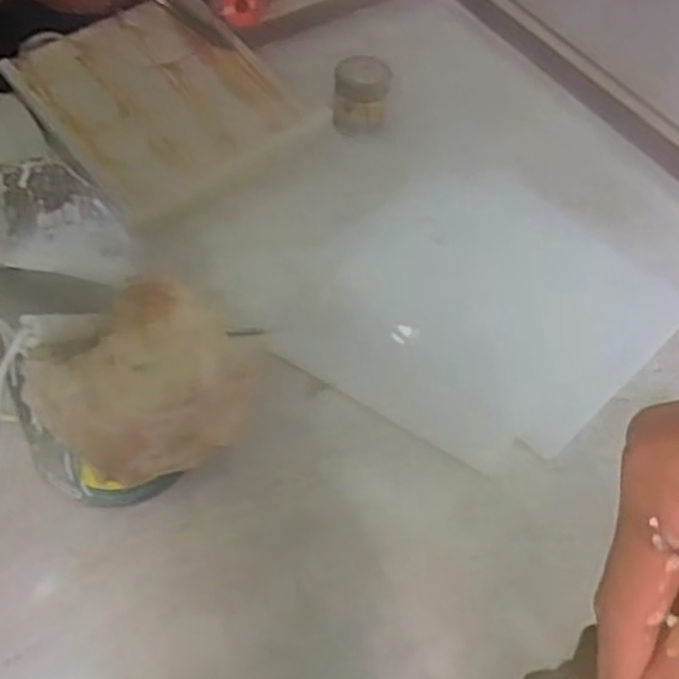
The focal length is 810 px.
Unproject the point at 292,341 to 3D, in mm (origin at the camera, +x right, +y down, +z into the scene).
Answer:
(-51, 2, 878)

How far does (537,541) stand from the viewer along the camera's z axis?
2.547ft

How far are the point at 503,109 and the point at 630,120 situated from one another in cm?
16.6

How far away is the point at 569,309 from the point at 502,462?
0.740 feet

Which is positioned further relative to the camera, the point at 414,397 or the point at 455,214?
the point at 455,214

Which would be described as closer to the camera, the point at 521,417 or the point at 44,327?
the point at 44,327

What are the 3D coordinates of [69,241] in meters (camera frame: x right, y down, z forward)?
(-0.207, -0.075, 0.622)

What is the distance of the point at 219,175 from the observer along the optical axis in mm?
993

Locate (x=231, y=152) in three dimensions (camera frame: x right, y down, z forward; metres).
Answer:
(-0.134, -0.233, 1.006)

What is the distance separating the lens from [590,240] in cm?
99.2

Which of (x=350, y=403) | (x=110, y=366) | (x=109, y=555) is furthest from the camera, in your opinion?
(x=350, y=403)

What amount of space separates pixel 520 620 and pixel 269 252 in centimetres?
48.3

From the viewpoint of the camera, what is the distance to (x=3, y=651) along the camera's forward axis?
70.2 cm

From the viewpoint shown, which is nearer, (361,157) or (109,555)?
(109,555)

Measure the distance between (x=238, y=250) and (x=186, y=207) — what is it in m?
0.084

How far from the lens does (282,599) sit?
0.734m

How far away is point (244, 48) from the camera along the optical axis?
1052mm

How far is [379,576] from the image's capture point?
0.747 m

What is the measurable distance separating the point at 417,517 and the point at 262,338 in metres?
0.250

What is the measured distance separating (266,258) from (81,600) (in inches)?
16.51

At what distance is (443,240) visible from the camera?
0.976 m

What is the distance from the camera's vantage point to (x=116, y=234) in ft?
2.007

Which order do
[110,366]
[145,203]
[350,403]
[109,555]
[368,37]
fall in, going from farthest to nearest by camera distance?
[368,37] → [145,203] → [350,403] → [109,555] → [110,366]
